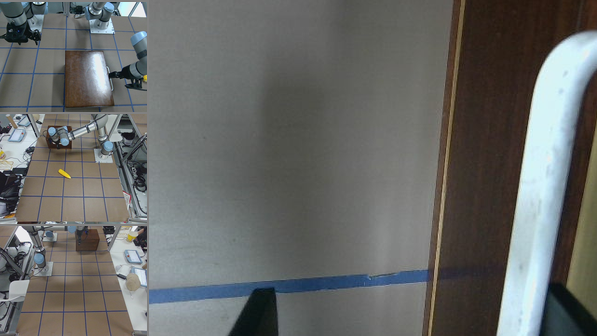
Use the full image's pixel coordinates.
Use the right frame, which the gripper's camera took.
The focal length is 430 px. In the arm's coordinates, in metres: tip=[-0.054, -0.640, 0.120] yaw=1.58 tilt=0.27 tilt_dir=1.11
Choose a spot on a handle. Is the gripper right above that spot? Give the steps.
Handle: at (526, 194)
Going straight down, the gripper lands at: (346, 187)
Gap right in the picture ≈ 0.030 m
Gap up in the picture ≈ 0.045 m
Picture right, in the arm's axes = (cos(yaw), sin(yaw)) = (cos(1.58), sin(1.58)) = (-0.009, 1.000)
Picture up, in the arm's axes = (-sin(yaw), cos(yaw)) = (-1.000, -0.009)
Move = gap right × picture right + gap up × picture up = 0.030 × (-0.009, 1.000) + 0.045 × (-1.000, -0.009) = (-0.045, 0.030) m
New position = tip + move = (-0.054, -0.640) + (-0.045, 0.030) = (-0.099, -0.610) m
Distance to move = √((-0.045)² + 0.030²) = 0.054 m
Lined up (within 0.02 m)? 0.054 ≥ 0.02, so no
